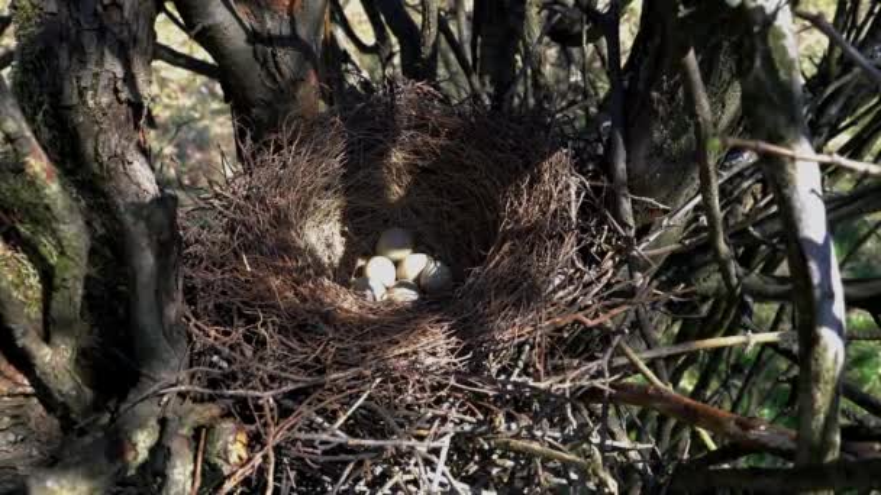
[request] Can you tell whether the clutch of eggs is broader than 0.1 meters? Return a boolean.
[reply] False
